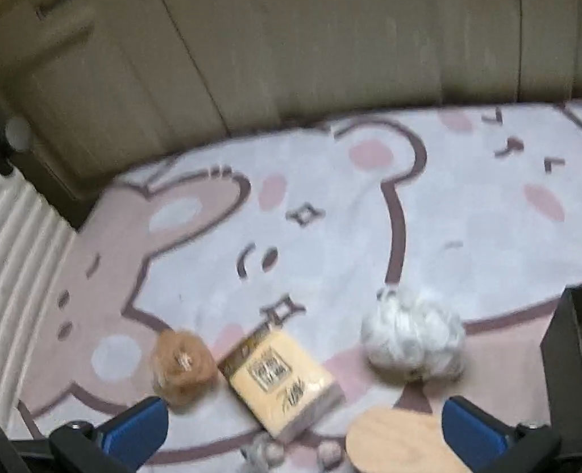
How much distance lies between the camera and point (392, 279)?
37.6 centimetres

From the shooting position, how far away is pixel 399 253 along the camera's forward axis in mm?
392

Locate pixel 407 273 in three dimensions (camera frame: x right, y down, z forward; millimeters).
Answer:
(106, 31, 374)

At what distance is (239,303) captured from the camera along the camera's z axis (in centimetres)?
42.3

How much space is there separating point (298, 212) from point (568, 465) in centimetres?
42.0

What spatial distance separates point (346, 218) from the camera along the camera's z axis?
445mm

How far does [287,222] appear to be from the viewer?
47.5 centimetres

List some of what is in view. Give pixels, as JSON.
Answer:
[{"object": "tissue pack", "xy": [279, 385]}, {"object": "wooden block", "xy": [405, 452]}]

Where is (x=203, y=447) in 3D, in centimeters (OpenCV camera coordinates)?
(-7.7, 18.1, 33.1)

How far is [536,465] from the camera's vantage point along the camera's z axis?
6.4cm

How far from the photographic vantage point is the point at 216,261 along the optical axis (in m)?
0.474

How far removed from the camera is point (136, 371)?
40.9cm
